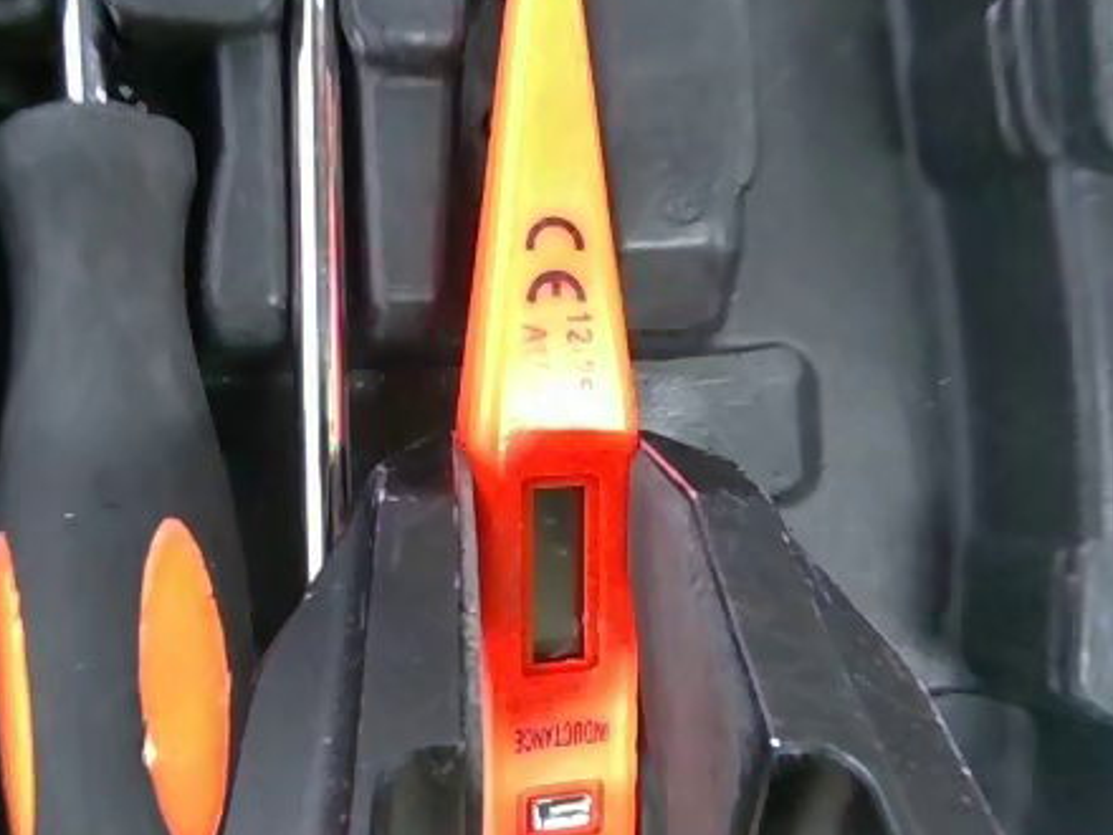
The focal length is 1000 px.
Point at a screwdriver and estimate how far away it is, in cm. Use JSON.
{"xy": [547, 428], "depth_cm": 9.0}
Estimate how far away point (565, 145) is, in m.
0.094
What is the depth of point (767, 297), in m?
0.123
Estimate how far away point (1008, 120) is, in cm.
11.4
